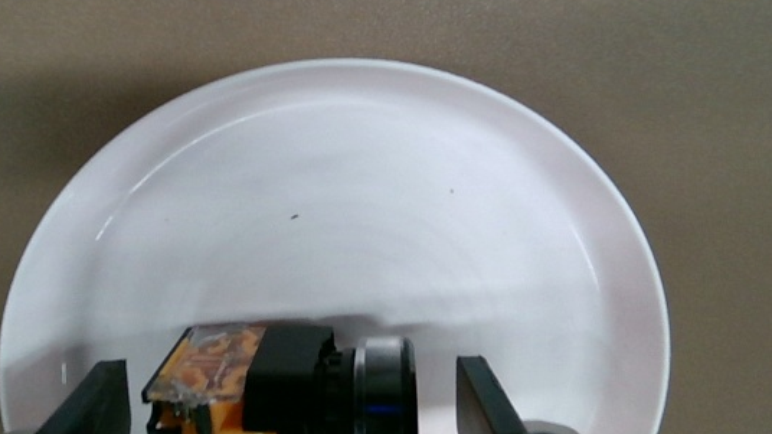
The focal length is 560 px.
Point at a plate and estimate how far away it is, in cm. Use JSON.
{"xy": [369, 198], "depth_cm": 15.8}
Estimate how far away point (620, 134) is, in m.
0.163
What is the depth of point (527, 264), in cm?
16.4
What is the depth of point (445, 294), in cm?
16.6
